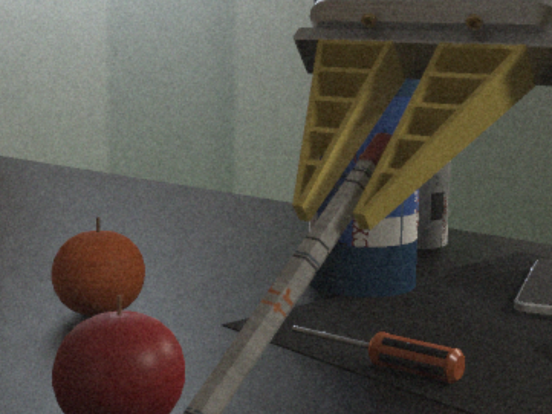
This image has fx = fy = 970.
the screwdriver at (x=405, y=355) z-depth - 570 mm
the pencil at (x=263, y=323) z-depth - 228 mm
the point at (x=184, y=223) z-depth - 1039 mm
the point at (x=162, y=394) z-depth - 475 mm
